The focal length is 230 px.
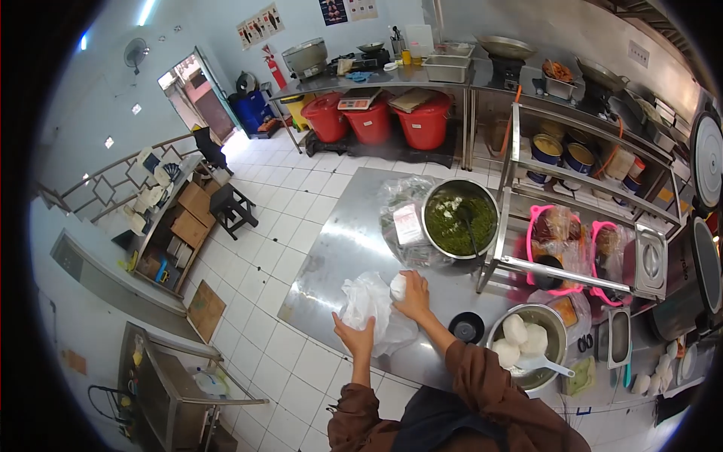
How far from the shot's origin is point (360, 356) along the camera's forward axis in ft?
1.432

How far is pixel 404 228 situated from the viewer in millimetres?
698

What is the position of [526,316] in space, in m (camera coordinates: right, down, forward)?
(0.395, 0.255, 0.513)

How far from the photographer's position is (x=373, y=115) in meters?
1.921

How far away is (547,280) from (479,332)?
221 millimetres

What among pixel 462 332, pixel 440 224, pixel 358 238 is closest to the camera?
pixel 462 332

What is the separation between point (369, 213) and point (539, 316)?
65.2cm

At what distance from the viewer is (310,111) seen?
2162 mm

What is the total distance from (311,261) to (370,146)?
5.672 feet

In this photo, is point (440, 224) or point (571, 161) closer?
point (440, 224)

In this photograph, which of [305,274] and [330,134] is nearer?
[305,274]

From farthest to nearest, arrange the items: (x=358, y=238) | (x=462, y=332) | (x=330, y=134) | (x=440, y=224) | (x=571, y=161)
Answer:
1. (x=330, y=134)
2. (x=571, y=161)
3. (x=358, y=238)
4. (x=440, y=224)
5. (x=462, y=332)

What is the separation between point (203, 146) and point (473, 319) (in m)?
3.403

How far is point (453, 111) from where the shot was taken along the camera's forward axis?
7.439 ft

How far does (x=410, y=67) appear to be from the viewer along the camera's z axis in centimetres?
173.2

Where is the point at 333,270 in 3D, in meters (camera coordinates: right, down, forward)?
(-0.162, 0.148, 0.726)

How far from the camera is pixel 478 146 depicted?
6.861 ft

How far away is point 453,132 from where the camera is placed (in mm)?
2132

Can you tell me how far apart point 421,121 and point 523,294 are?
157.5cm

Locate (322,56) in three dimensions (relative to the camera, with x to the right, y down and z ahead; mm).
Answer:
(-647, -1778, 1914)

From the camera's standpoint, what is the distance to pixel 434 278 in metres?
0.665

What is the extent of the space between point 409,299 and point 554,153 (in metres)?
1.781
